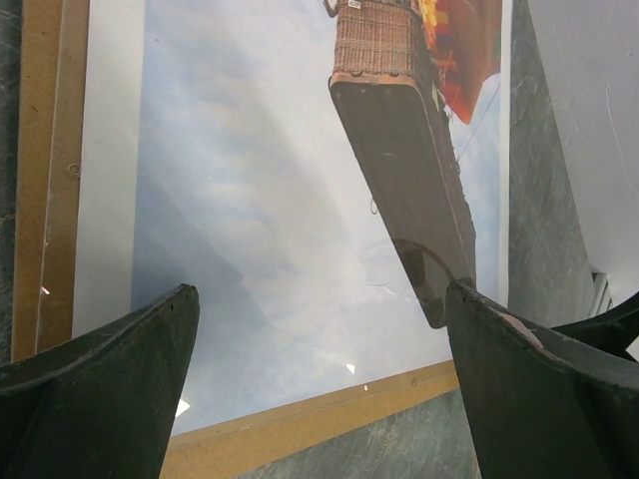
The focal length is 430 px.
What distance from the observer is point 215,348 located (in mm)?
161

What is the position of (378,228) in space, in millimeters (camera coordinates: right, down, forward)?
(31, -6, 226)

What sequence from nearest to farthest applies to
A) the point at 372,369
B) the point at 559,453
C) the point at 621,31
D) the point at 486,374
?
1. the point at 559,453
2. the point at 486,374
3. the point at 372,369
4. the point at 621,31

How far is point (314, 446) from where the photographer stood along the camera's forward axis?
200mm

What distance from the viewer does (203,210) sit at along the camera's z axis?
6.19 inches

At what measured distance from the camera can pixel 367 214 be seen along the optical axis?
22.1 centimetres

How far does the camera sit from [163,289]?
0.484 feet

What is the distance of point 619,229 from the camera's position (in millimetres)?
494

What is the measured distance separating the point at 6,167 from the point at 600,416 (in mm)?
150

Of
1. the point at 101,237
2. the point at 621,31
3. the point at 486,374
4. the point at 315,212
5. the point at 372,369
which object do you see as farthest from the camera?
the point at 621,31

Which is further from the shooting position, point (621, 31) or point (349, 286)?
point (621, 31)

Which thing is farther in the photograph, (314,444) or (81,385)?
(314,444)

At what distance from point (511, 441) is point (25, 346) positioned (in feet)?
0.421

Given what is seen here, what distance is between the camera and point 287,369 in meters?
0.184

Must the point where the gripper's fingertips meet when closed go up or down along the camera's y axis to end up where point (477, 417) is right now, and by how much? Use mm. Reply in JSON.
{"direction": "down", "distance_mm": 30}

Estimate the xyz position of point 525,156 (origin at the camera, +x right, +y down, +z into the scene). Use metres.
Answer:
(0.177, -0.072, 0.368)

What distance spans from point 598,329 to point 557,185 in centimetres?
16.7

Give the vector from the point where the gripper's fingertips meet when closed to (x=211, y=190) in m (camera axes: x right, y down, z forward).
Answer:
(-0.040, -0.037, 0.010)

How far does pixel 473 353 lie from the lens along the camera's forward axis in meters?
0.120

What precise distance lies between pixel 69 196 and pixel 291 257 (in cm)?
8.7

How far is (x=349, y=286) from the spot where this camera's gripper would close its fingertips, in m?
0.064

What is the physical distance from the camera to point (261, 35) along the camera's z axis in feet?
0.574

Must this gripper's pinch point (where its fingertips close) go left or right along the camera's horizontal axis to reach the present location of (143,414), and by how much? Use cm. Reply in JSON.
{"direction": "left", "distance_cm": 4.3}

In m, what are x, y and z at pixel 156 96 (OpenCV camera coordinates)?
(-0.055, -0.048, 0.145)

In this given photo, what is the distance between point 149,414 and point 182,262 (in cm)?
5.6

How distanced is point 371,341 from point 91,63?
17.0 cm

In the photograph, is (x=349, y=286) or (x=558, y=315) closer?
(x=349, y=286)
